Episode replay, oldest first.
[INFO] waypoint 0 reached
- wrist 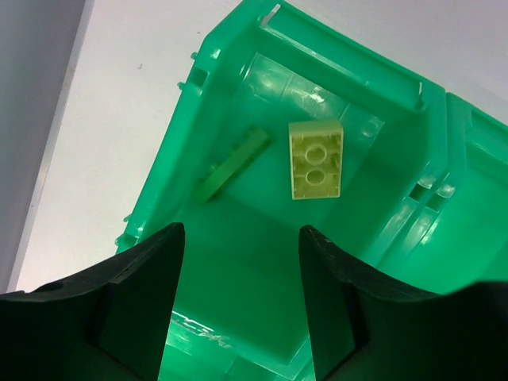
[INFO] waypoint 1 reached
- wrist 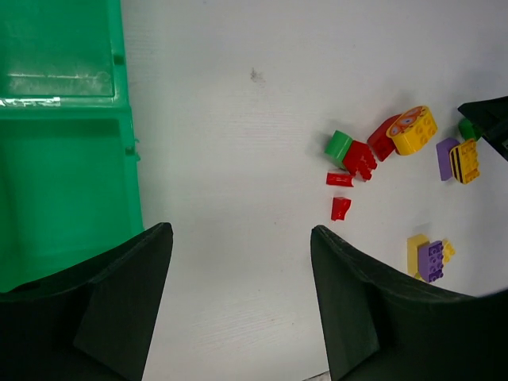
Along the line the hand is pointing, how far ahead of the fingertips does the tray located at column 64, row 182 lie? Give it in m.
0.112 m

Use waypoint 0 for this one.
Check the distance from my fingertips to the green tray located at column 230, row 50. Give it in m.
0.085 m

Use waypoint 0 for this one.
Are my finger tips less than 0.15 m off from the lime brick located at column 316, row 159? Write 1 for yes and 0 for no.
1

